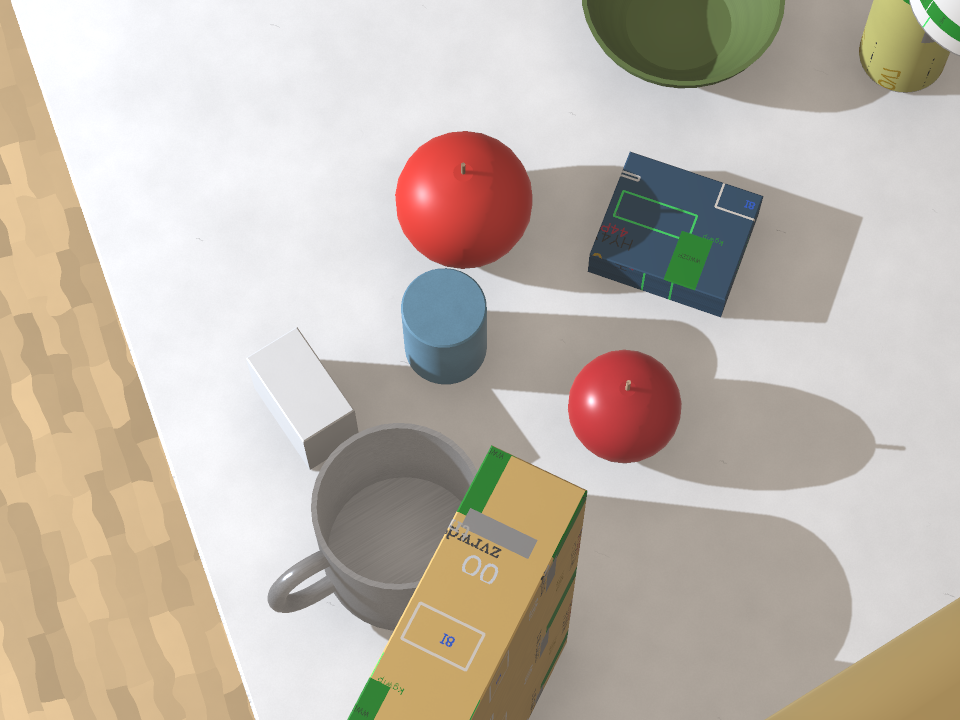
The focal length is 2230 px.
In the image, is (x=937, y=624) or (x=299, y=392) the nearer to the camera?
(x=937, y=624)

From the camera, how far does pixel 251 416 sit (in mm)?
1283

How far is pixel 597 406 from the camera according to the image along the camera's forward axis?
1227 mm

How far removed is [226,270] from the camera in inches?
51.79

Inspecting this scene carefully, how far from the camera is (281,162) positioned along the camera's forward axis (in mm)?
1340

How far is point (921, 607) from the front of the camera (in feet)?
4.072

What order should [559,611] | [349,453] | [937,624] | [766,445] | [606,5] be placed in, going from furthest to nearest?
[606,5] → [766,445] → [349,453] → [559,611] → [937,624]

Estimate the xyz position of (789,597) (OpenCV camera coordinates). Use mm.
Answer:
(173, 133, 1244)

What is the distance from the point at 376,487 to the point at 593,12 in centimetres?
32.1

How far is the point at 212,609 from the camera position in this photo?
1.964 meters

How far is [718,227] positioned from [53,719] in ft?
2.960

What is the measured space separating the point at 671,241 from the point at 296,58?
0.862 ft

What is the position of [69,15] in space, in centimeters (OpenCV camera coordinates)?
(-25.4, -21.3, 137.7)

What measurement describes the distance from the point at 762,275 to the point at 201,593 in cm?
81.7

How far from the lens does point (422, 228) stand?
49.79 inches

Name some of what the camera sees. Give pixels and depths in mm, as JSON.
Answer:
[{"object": "cylinder", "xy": [444, 325], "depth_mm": 1237}, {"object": "mug", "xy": [378, 521], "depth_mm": 1256}]

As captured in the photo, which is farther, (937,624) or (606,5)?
(606,5)

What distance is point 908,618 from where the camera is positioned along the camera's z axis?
1239mm
